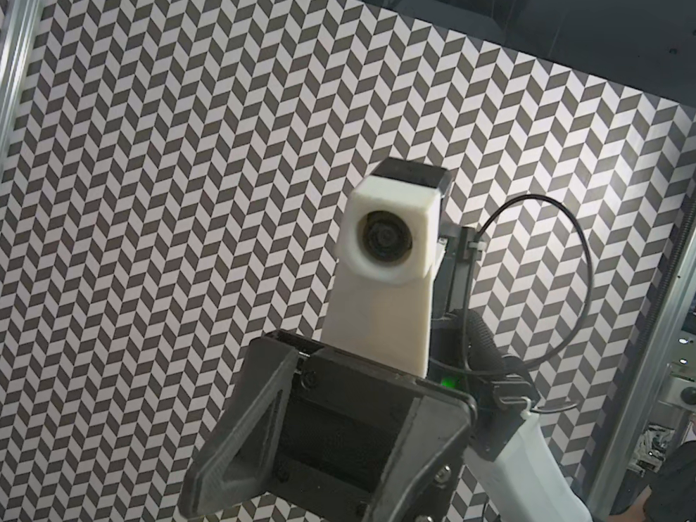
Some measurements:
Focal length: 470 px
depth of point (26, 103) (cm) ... 64.8
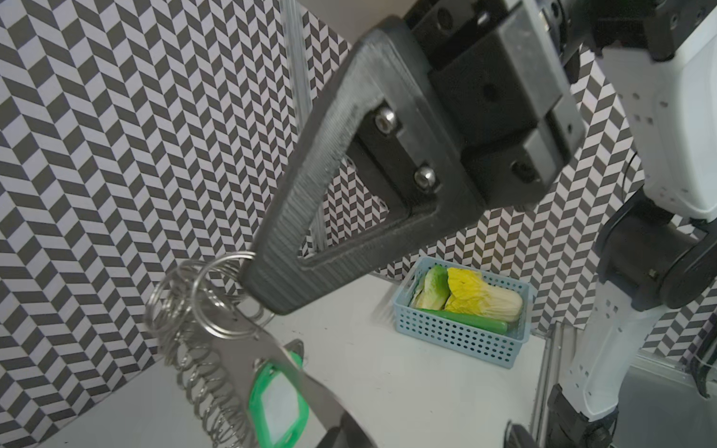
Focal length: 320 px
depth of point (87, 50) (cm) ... 50.5
